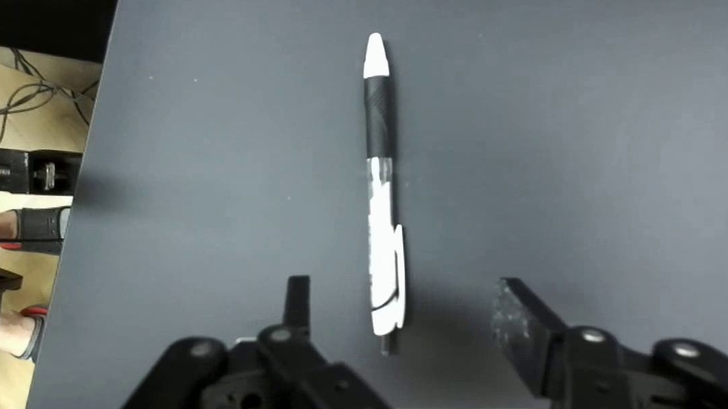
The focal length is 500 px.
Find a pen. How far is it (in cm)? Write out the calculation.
Location: (386, 235)
Edge pixels: (379, 34), (389, 353)
Span in pixels = √((389 − 379)² + (353 − 34)²) = 319 px
Real span ≈ 14.0 cm
Depth = focal length × real span ÷ span in pixels = 500 × 14.0 ÷ 319 = 21.9 cm
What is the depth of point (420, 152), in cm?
21.6
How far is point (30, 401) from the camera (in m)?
0.276
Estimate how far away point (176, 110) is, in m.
0.248
